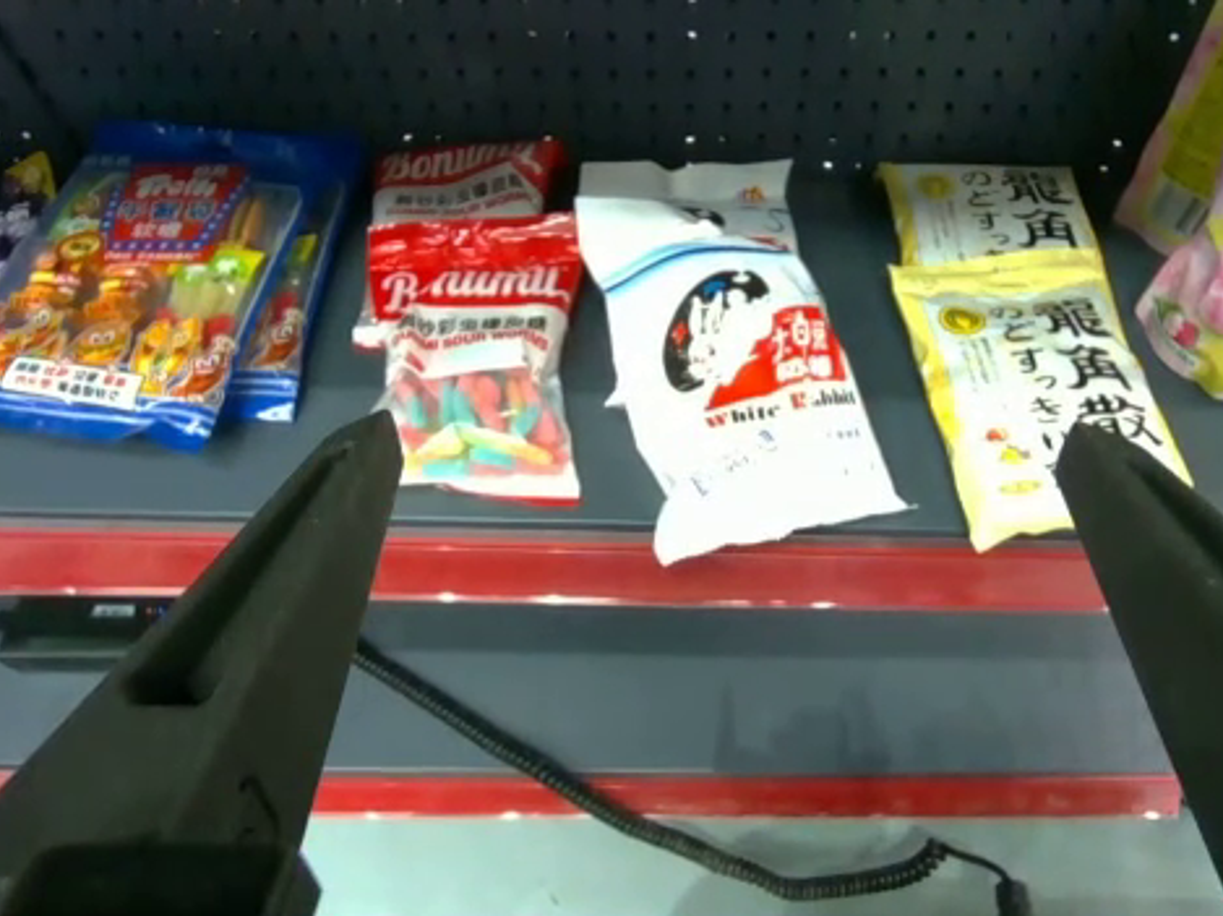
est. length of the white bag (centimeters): 17.8
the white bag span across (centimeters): 11.6
